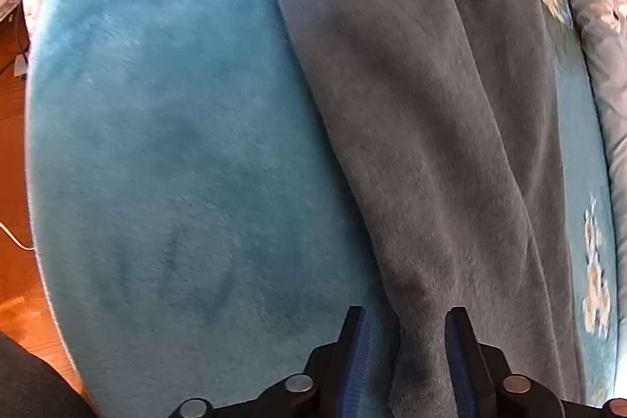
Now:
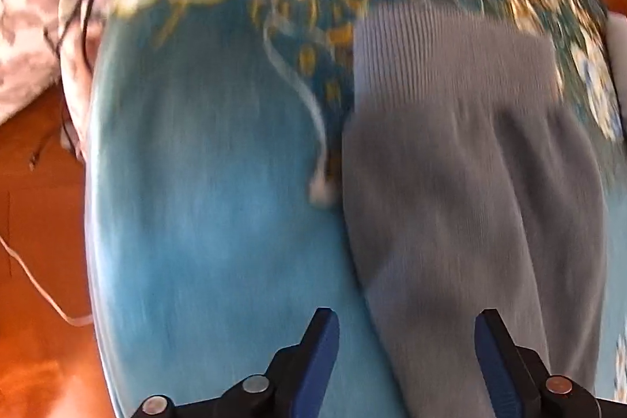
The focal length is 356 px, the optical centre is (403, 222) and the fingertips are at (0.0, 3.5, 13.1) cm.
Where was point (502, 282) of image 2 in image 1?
[430, 19]
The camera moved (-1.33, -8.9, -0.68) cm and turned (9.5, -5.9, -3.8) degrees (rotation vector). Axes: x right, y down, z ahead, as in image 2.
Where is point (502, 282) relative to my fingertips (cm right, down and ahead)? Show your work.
In image 1: (430, 19)
Lens distortion: too large to triangulate
Depth ≈ 15.1 cm
Right of the camera ≈ 4.4 cm
Down from the camera ≈ 2.6 cm
Offset = (right, down, depth) - fingertips = (4.4, 2.6, 15.1) - (0.0, 3.5, 13.1) = (4.4, -0.9, 2.0) cm
Between the fingers? no
